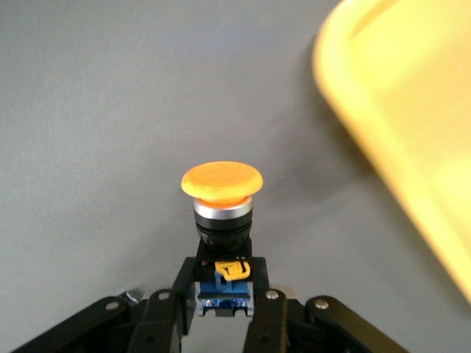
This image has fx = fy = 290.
Operator: how wide the orange-yellow-capped button located at (224, 183) is?
[a] 4 cm
[b] 2 cm
Robot: [a] 4 cm
Operator: Give me the range from the camera to the orange-yellow-capped button located at (224, 183).
[a] 24 cm
[b] 43 cm
[c] 7 cm
[d] 13 cm
Robot: [d] 13 cm
Operator: How far apart, point to point, are the yellow tray located at (391, 59) and the orange-yellow-capped button located at (224, 183)?
[a] 10 cm
[b] 16 cm
Robot: [b] 16 cm
